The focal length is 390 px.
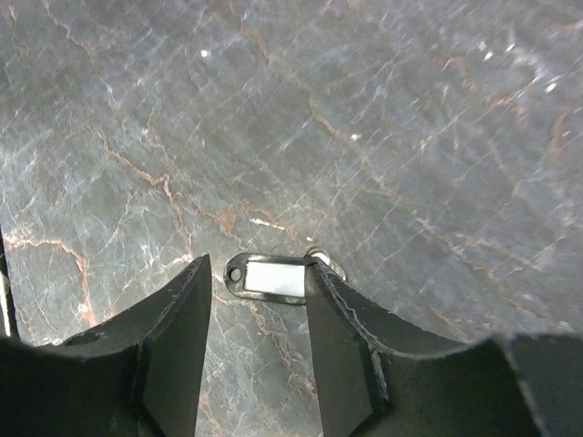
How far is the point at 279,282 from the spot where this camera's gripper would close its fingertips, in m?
0.04

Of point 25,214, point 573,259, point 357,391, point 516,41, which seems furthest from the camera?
point 25,214

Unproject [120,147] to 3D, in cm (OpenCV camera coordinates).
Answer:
(-10.1, -4.2, 22.5)

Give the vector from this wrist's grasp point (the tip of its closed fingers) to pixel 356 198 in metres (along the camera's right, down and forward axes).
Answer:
(0.044, -0.027, 0.043)

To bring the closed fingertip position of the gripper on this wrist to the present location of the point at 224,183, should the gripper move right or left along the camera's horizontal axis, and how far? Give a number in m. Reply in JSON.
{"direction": "left", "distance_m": 0.022}

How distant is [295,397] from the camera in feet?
0.57

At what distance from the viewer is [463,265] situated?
6.92 inches

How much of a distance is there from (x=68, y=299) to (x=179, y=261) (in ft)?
0.22

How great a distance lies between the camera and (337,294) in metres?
0.10

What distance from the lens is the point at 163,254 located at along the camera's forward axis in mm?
203

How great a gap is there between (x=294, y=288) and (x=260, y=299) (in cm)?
1.7

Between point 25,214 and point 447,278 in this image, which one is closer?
point 447,278

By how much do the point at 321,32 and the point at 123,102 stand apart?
12.4cm

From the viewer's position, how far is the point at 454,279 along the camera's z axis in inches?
6.89

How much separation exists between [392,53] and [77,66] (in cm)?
19.7

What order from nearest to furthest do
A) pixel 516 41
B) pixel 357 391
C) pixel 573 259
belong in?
pixel 357 391
pixel 573 259
pixel 516 41

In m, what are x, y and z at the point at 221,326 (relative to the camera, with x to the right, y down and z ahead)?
(-0.034, 0.052, 0.188)

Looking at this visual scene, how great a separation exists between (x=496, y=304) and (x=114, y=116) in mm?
225

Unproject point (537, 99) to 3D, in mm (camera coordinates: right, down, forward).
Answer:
(112, -54, 188)

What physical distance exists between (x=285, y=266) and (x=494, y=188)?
0.10m

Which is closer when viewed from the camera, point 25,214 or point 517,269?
point 517,269

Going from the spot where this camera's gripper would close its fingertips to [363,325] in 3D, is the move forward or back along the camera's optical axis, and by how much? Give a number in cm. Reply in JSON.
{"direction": "back", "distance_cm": 6.5}

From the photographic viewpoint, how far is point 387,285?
179mm

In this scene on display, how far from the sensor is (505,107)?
0.622ft

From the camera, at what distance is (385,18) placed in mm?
213

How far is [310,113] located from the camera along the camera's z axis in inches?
8.16

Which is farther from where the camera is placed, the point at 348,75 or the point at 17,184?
the point at 17,184
